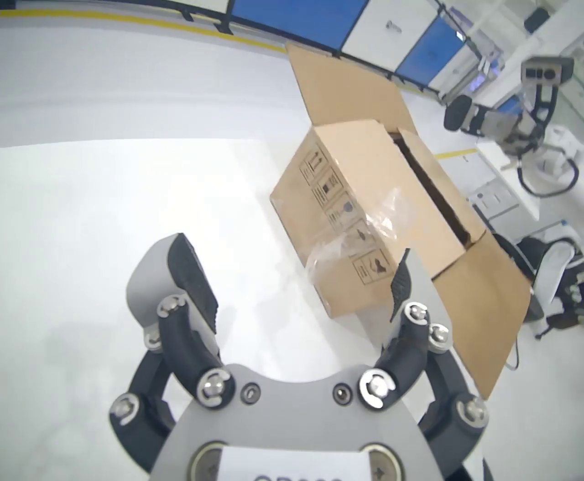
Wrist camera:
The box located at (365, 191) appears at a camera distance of ten inches.
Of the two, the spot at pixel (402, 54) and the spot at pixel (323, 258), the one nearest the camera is the spot at pixel (323, 258).
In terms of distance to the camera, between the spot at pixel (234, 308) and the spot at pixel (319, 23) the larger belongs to the spot at pixel (319, 23).
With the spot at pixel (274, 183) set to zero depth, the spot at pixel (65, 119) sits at sixteen inches.
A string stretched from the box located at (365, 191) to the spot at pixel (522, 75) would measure fourteen inches.
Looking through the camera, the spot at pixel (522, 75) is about twelve inches away.
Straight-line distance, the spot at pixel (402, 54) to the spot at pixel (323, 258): one hundred fifty-eight inches.
